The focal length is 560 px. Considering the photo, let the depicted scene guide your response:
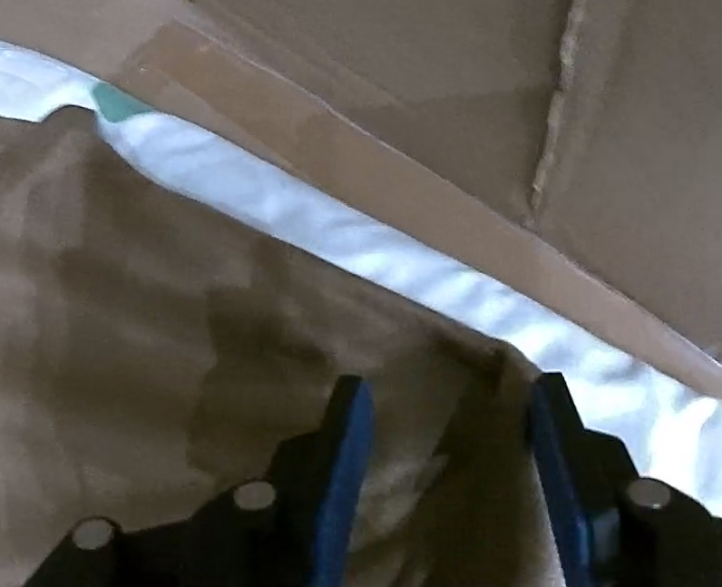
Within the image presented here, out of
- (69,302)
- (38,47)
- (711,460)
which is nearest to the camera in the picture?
(711,460)

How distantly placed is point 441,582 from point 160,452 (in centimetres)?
9.2

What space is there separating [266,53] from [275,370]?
155mm

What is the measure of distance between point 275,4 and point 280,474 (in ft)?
0.65

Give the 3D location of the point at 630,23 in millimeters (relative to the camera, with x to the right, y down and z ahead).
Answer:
(58, -60, 103)

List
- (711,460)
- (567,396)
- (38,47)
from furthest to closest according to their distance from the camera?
(38,47), (711,460), (567,396)

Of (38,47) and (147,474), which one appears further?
(38,47)

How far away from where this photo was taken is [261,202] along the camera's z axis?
0.672 ft

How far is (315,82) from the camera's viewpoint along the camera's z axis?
0.23 meters

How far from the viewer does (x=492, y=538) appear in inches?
5.21

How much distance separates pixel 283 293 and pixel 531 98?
101mm

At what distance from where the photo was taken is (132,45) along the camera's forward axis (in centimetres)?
26.3

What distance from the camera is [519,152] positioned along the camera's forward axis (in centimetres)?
17.1

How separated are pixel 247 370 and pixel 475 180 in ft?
0.35

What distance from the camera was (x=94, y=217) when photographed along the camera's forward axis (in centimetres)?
20.5

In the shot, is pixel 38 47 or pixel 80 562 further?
pixel 38 47

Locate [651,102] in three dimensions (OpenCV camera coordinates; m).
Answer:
(0.069, -0.046, 0.116)

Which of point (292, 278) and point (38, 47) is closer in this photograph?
point (292, 278)

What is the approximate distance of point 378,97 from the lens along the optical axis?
0.21m

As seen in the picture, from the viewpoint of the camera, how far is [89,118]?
22.7 centimetres

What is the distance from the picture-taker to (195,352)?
18.2 centimetres

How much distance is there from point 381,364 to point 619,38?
116mm

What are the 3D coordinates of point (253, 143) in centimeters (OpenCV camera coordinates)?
(-4.8, -6.4, 23.5)
